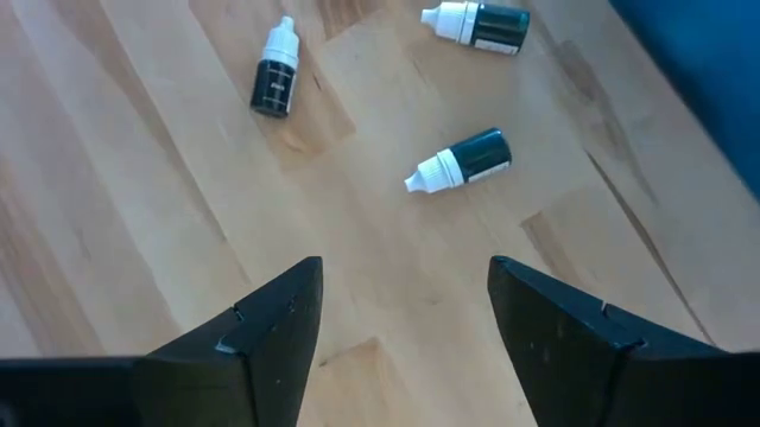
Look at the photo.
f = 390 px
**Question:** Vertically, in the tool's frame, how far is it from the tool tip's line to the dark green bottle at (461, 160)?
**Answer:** 1.7 centimetres up.

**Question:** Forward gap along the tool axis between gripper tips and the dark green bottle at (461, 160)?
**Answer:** Roughly 7.4 centimetres.

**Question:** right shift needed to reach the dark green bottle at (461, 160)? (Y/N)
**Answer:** Y.

